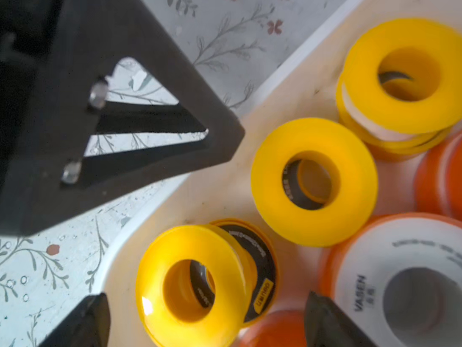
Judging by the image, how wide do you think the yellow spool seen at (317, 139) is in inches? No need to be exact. ~2 in
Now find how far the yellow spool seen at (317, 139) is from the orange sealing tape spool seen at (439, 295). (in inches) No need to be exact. ~3 in
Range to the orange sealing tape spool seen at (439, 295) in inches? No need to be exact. ~5 in
